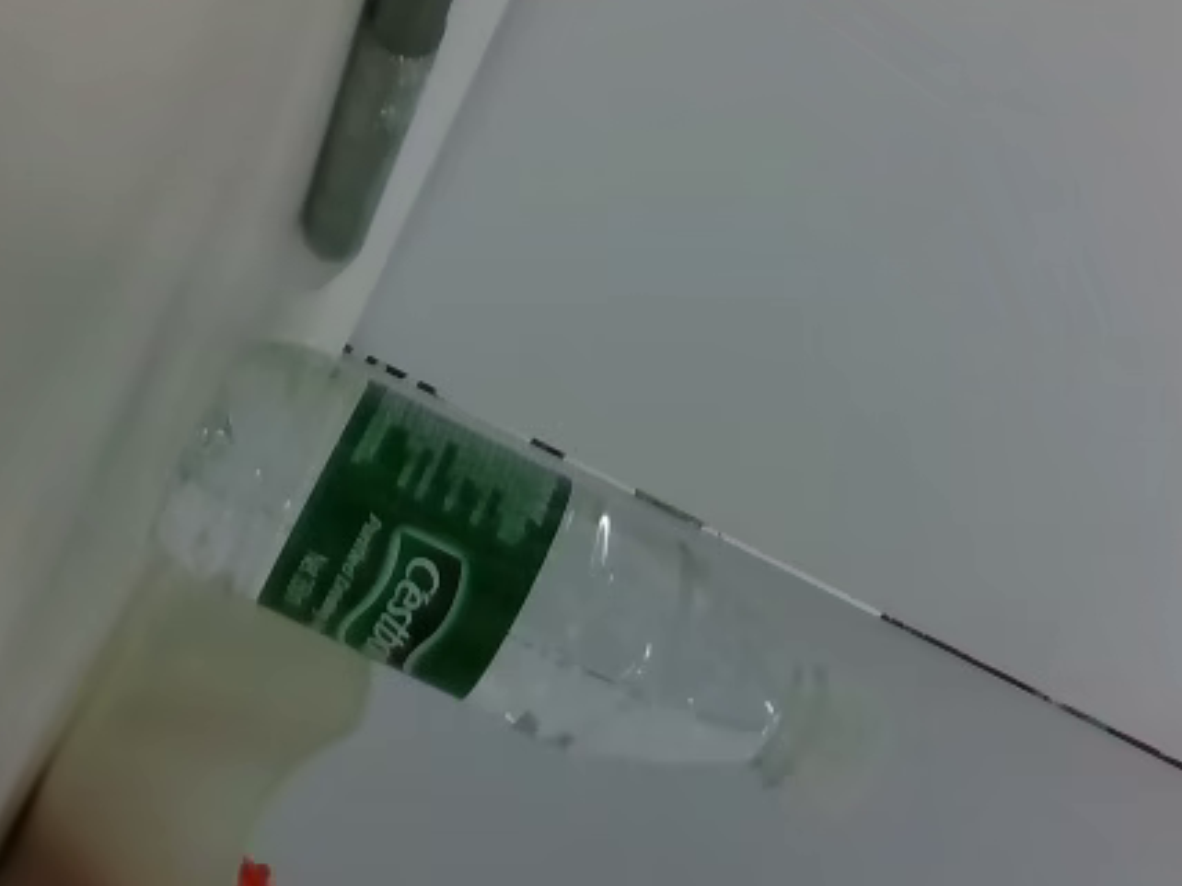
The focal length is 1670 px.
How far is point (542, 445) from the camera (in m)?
0.948
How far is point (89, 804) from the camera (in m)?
0.397
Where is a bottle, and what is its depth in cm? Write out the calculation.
Pixel: (335, 495)
Endpoints: (200, 431), (810, 725)
Size in pixels = sqrt((810 - 200)**2 + (725 - 431)**2) = 677 px
Actual size ~ 15.7 cm
Depth = focal length * actual size / size in pixels = 1670 * 15.7 / 677 = 38.7 cm
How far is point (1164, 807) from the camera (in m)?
0.970
